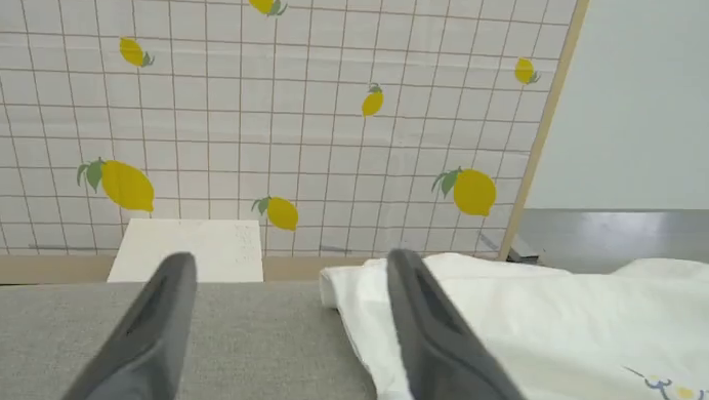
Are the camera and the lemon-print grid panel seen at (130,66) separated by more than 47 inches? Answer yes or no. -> no
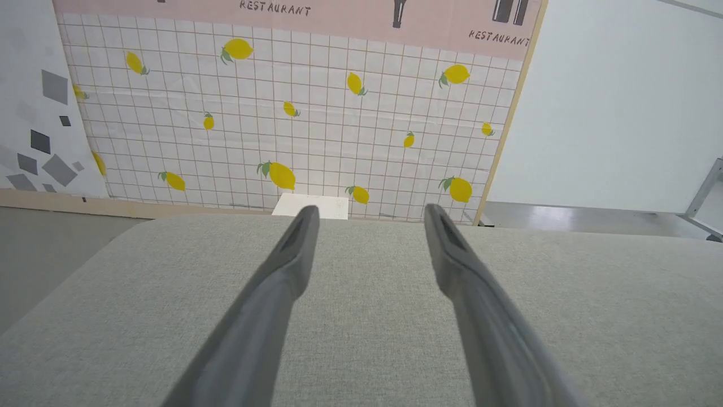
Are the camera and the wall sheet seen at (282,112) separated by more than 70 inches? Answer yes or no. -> no
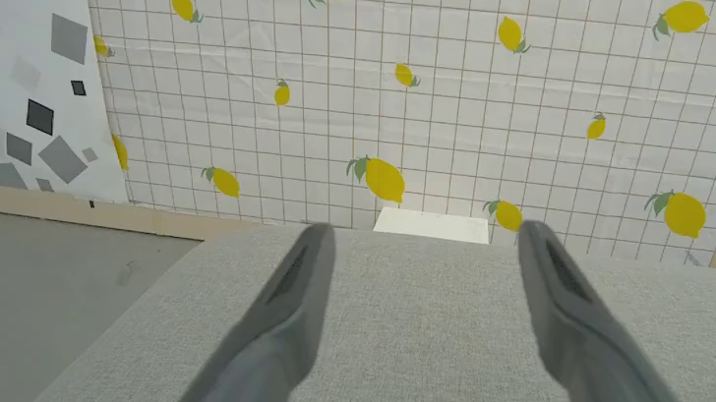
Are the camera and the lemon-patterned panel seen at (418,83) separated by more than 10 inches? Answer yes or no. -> yes
